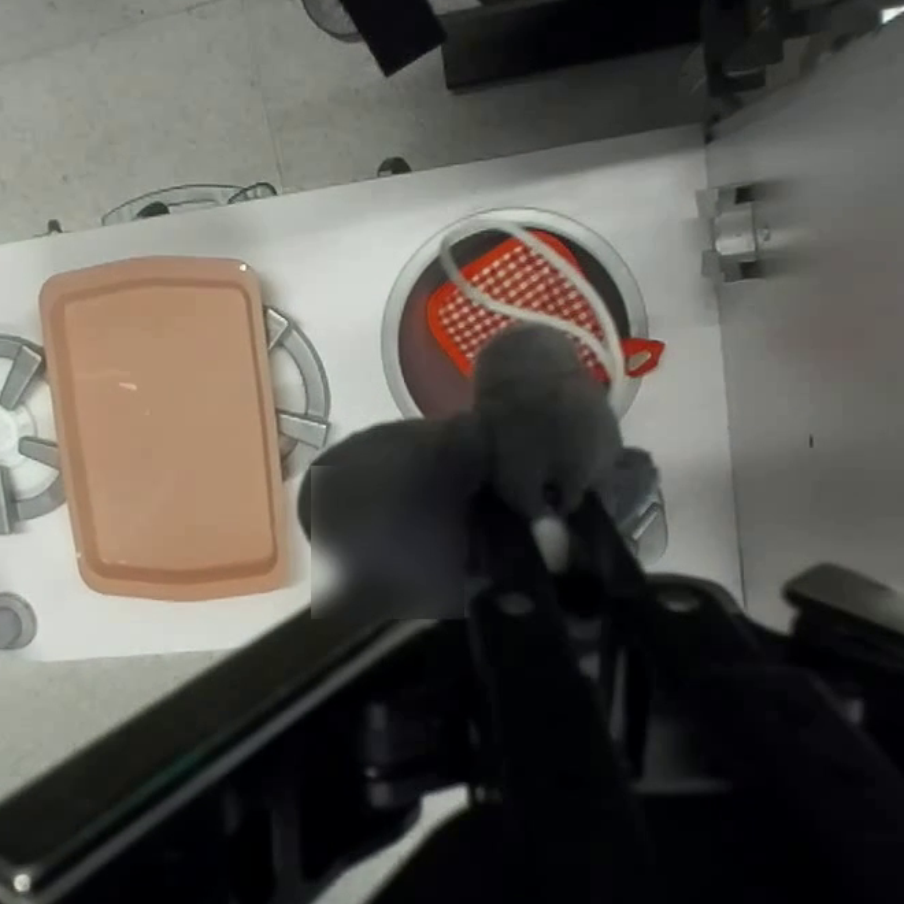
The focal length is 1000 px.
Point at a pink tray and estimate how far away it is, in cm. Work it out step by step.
Position in the image: (167, 432)
Edges: (145, 258), (184, 599)
Size in pixels = sqrt((184 - 145)**2 + (599 - 258)**2) = 343 px
Actual size ~ 22.6 cm
Distance from the camera = focal length * actual size / size in pixels = 1000 * 22.6 / 343 = 65.9 cm
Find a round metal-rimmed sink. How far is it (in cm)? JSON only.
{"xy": [399, 328], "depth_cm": 64.0}
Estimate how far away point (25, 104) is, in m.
1.138
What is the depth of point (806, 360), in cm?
39.3
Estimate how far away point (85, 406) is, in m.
0.666
